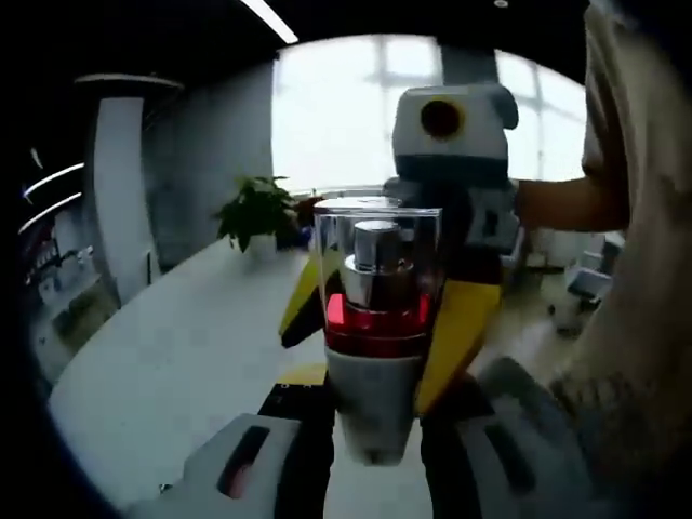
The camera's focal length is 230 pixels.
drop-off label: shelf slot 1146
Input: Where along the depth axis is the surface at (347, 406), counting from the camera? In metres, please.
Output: 0.082
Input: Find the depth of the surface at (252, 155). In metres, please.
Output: 1.993
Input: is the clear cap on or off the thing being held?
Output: It's on
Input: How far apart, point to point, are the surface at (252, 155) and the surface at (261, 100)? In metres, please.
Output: 0.635
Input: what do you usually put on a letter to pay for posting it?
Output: A stamp
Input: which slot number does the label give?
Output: 1146
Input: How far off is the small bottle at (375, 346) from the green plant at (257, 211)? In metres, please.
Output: 0.916
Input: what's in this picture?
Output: A gripper with yellow-tipped jaws is holding a small bottle with a clear cap, in a room with a white table, a potted plant and bright windows.
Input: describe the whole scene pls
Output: A fisheye view shows gripper jaws holding a small container with a clear top, a red band and a pale lower part. Behind it are a long white surface, a leafy potted plant and bright windows under a dark ceiling. A person's arm is on the right, next to another white and dark device with yellow parts.
